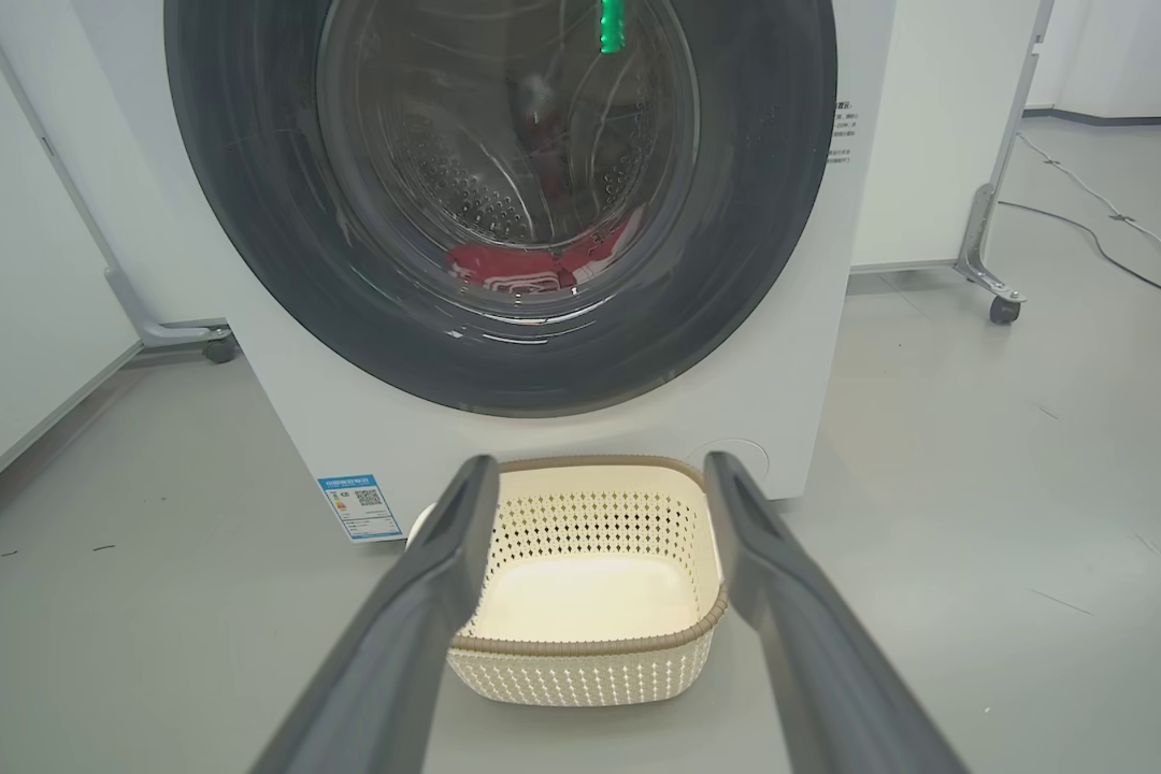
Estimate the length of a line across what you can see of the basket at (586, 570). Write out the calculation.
True span ≈ 24.5 cm
Opposite edges: (586, 457), (586, 705)
Span in the image = 705 - 457 = 248 px
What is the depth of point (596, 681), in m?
0.428
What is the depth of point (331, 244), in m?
0.441
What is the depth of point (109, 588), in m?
0.677
